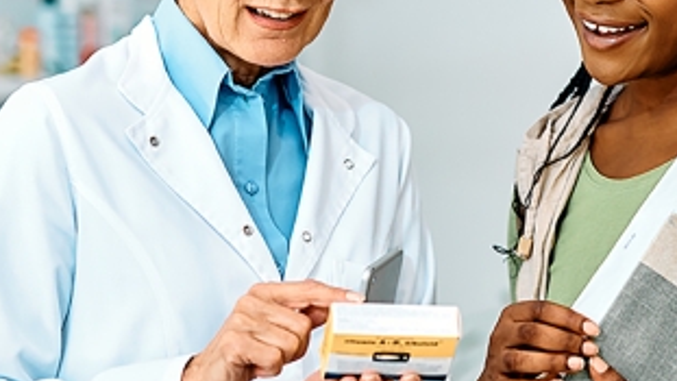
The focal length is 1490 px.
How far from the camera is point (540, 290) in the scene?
1535 millimetres

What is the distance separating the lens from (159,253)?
4.87ft

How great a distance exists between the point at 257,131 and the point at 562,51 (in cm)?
300

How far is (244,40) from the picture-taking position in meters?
1.51

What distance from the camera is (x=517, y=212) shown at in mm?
1624

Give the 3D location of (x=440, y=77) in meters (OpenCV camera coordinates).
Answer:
(0.28, -0.31, 4.12)

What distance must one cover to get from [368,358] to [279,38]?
14.4 inches

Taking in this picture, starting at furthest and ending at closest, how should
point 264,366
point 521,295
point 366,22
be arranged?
point 366,22 → point 521,295 → point 264,366

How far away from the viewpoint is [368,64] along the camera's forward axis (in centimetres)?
396

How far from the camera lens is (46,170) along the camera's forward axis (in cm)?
145

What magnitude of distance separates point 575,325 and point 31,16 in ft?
7.90

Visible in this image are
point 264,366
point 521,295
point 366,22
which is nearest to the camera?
point 264,366

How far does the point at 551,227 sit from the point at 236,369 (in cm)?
38

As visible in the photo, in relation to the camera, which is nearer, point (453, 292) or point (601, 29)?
point (601, 29)

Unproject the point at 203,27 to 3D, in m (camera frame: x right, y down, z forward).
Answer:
(-0.14, -0.17, 1.55)

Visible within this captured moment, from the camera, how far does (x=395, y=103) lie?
159 inches

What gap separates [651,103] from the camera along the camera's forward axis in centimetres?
153

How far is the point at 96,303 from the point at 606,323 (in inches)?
19.2

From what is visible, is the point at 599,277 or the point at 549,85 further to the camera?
the point at 549,85

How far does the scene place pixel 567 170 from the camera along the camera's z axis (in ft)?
5.15

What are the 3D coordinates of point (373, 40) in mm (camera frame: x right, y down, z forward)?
(92, -399, 3959)

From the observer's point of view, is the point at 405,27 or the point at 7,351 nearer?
the point at 7,351

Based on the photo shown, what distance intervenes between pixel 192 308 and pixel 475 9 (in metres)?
2.82
